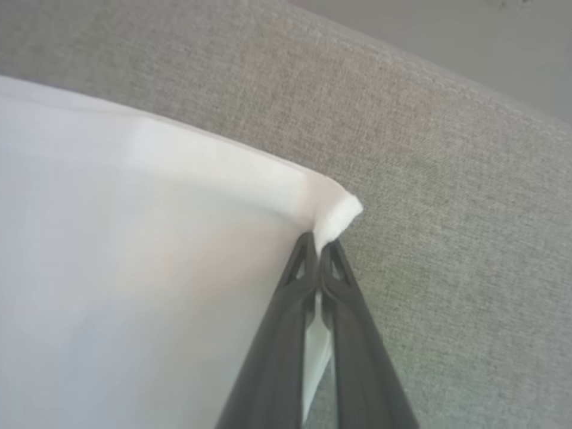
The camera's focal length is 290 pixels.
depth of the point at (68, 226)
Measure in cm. Around 9.6 centimeters.
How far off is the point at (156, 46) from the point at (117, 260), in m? Around 0.075 meters.
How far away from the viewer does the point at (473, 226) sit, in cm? Around 10.2 centimeters.
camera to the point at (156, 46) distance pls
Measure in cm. Around 10.6 centimeters.
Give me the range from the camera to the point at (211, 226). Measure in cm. Around 9.8 centimeters.
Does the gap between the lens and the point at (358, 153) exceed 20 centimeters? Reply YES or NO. NO.
